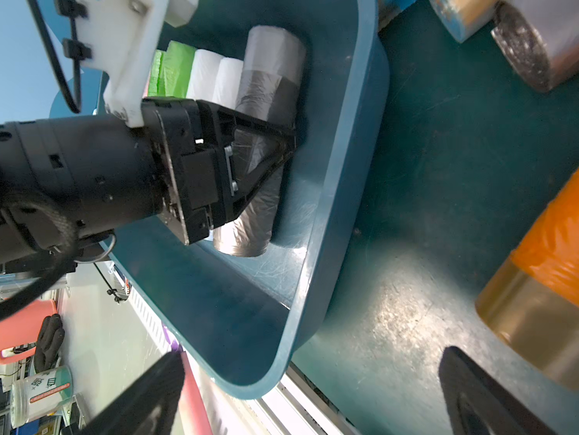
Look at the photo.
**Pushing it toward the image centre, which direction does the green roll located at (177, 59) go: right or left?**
Right.

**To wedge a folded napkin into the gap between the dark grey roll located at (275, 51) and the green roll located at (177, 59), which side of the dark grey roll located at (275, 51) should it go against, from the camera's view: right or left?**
Left.

